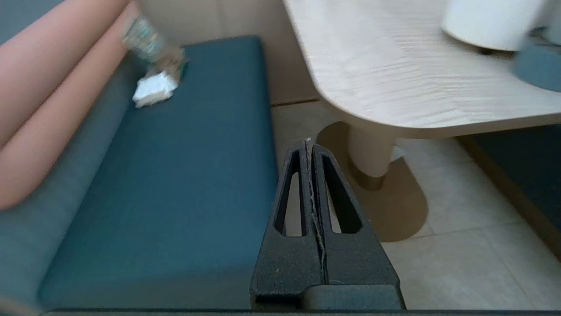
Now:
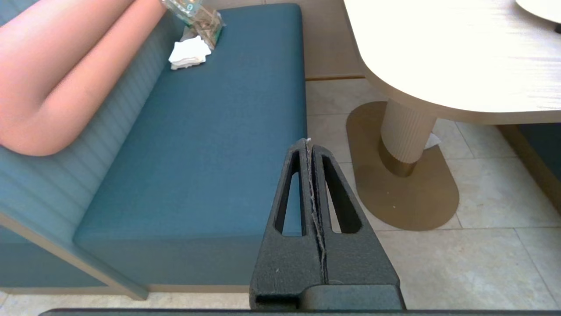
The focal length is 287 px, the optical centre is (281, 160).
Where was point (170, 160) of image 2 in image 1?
[141, 199]
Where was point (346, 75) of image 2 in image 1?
[309, 98]
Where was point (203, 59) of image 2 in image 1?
[168, 95]
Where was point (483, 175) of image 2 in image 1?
[446, 181]
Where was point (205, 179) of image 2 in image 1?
[179, 214]
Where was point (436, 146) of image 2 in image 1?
[401, 158]
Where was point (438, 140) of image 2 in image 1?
[402, 152]
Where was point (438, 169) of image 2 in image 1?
[406, 180]
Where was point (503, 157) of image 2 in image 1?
[462, 163]
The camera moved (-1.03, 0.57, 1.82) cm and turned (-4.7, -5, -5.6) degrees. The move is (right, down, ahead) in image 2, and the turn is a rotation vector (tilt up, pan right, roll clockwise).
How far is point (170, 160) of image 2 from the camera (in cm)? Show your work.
Same point in image 1: (141, 199)
Lens distortion: small
Corrected for the turn = (141, 199) rotated by (4.7, 5, 5.6) degrees = (170, 162)
Disparity in y = 162 - 160 = 2 px, too small to triangulate
Depth ≈ 72.7 cm
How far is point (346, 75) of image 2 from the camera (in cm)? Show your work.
Same point in image 1: (309, 98)
Lens distortion: small
Corrected for the turn = (309, 98) rotated by (4.7, 5, 5.6) degrees = (343, 76)
Disparity in x = 343 - 346 = -3 px, too small to triangulate
Depth ≈ 168.0 cm
